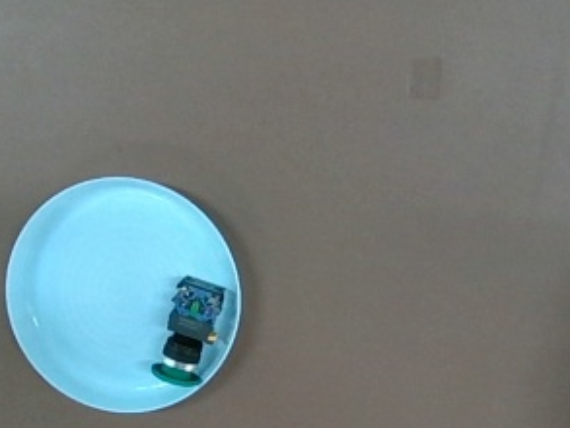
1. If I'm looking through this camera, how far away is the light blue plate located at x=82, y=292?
59.3 cm
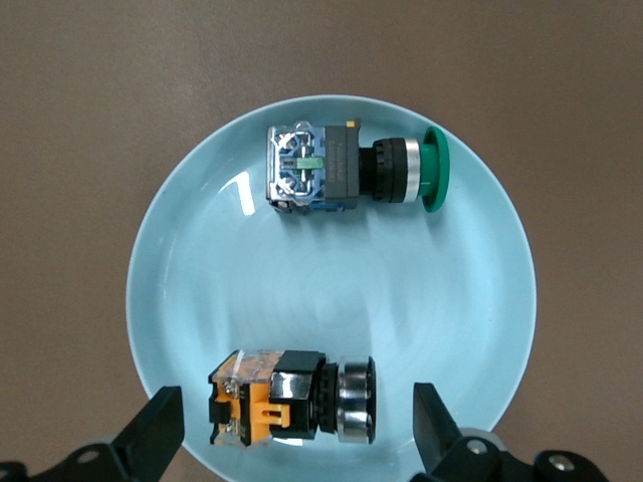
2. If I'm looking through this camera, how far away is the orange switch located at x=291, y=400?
15.2 cm
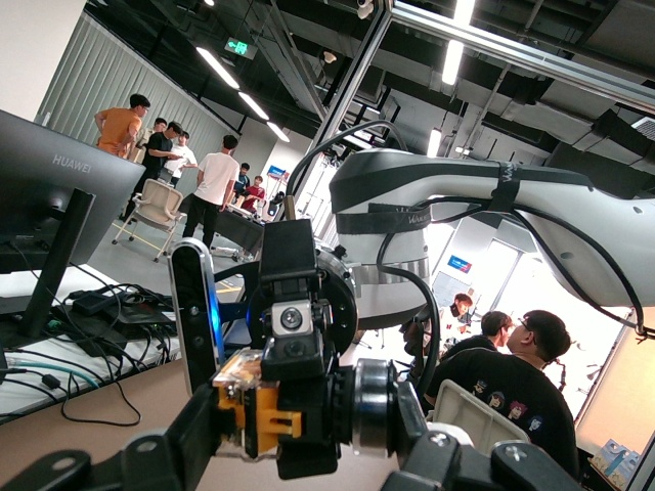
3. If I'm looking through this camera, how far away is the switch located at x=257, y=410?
14.0 cm
